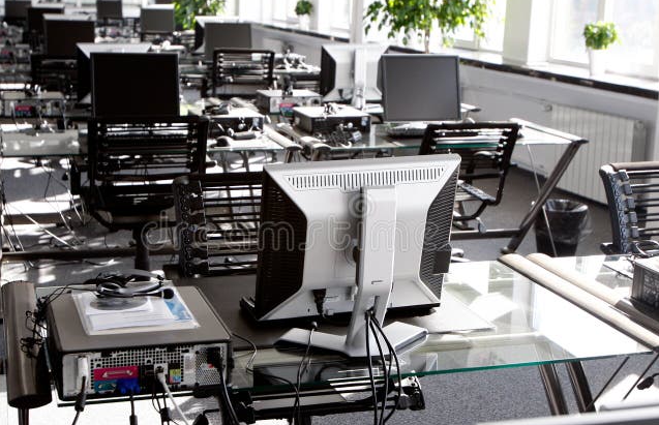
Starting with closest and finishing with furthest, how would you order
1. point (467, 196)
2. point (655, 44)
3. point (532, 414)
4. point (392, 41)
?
point (532, 414), point (467, 196), point (655, 44), point (392, 41)

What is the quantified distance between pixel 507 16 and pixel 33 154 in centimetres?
483

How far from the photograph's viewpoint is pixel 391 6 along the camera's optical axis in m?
7.86

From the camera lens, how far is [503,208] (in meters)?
6.68

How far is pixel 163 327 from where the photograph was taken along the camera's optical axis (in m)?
1.94

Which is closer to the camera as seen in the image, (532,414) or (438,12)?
(532,414)

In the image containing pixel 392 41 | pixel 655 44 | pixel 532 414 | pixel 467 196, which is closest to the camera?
pixel 532 414

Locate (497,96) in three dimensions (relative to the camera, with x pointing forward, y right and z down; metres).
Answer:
(7.81, 1.38, -0.95)

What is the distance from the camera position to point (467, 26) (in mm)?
8281

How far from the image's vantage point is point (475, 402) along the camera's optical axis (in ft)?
11.7

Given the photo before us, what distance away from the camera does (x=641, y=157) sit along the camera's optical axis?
6167 mm

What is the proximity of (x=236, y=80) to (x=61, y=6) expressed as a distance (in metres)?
5.20

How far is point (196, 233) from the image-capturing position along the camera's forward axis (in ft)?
9.29

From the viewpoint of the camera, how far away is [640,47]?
675 cm

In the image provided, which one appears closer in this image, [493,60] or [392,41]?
[493,60]

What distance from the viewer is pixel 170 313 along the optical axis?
2024mm

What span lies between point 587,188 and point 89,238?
136 inches

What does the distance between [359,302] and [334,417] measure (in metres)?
1.48

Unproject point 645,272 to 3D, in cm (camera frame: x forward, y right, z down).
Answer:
(245, 81, 15)

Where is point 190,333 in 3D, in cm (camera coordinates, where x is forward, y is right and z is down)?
(191, -28, 25)

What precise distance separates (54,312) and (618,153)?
4.98 metres

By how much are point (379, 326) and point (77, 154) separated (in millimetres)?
2651

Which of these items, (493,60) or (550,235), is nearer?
(550,235)
